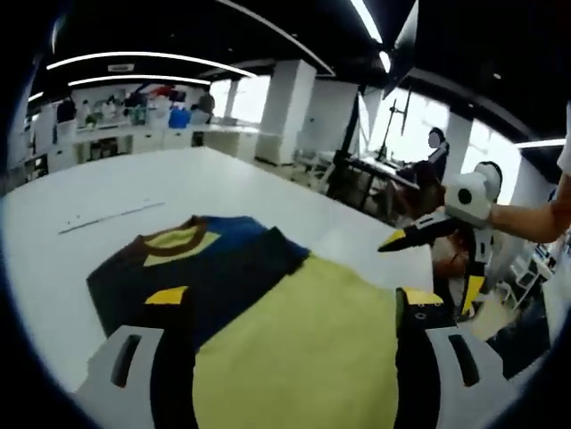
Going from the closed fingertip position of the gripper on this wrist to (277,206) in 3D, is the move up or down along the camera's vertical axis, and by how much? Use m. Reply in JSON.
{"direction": "up", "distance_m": 0.059}

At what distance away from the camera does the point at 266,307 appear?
205mm

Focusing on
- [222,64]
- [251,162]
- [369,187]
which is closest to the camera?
[369,187]

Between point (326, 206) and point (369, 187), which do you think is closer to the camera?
point (326, 206)

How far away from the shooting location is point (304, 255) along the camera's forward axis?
30.4cm

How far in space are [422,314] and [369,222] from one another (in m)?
0.472

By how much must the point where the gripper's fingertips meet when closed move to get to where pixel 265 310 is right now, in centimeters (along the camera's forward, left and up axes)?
(7.6, 3.1, -6.7)

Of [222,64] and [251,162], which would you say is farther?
[222,64]

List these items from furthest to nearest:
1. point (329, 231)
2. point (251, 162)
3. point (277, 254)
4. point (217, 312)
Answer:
point (251, 162)
point (329, 231)
point (277, 254)
point (217, 312)

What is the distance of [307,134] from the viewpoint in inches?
186.44

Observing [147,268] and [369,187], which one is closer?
[147,268]

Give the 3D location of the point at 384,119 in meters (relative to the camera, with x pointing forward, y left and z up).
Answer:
(3.691, -2.122, 2.120)

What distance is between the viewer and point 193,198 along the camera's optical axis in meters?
0.407

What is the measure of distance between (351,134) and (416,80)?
421.1cm

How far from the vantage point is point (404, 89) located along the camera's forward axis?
3075 mm

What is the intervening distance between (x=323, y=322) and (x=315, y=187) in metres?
2.864

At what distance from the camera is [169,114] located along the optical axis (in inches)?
68.69

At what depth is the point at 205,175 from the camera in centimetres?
56.5

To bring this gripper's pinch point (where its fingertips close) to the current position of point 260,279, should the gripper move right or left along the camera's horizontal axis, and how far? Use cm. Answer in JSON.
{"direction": "left", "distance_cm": 4.3}

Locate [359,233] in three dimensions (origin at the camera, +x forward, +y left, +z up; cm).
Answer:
(43.8, -16.0, -5.6)

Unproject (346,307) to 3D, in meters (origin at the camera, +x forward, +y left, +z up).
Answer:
(0.228, -0.072, -0.131)

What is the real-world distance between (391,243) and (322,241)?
0.151m

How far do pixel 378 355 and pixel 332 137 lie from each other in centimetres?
479.7

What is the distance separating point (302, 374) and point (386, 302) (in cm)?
17.5

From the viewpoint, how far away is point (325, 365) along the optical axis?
14.5 cm

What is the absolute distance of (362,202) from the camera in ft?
5.950

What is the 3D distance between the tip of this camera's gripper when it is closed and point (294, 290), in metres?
0.130
